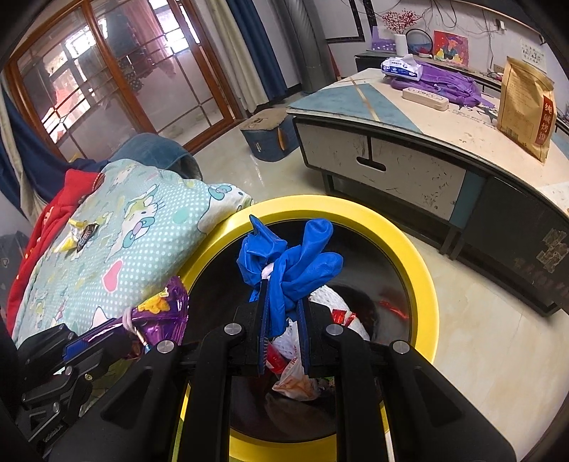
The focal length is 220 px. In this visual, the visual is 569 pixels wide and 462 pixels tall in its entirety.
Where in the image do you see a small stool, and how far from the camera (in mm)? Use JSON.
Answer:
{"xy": [270, 135], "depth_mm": 1139}

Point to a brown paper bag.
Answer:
(526, 106)

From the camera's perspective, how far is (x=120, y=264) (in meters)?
0.182

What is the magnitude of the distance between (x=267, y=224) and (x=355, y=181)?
58.3 centimetres

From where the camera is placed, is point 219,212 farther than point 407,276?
Yes

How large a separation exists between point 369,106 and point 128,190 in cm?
67.0

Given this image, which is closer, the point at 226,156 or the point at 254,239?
the point at 254,239

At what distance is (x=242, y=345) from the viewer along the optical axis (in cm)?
7.0

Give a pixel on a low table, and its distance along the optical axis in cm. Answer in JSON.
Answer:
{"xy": [409, 142], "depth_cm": 45.0}

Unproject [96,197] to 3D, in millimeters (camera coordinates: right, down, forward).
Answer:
(-486, -93, 411)

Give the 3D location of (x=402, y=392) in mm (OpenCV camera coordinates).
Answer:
(36, 48, 45)

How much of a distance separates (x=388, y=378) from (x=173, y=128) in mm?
2200

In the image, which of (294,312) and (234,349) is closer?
(234,349)

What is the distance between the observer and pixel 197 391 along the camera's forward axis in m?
0.046

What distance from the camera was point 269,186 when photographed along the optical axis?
3.774 feet

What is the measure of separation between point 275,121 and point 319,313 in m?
1.241

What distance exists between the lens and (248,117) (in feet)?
6.383

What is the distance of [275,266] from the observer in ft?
0.379

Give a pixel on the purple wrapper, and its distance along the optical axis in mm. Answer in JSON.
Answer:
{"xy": [160, 316], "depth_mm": 110}

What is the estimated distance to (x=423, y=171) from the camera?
1.578 feet

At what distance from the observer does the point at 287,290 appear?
10.2 cm

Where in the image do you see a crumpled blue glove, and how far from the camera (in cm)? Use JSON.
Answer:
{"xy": [288, 259], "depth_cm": 11.7}
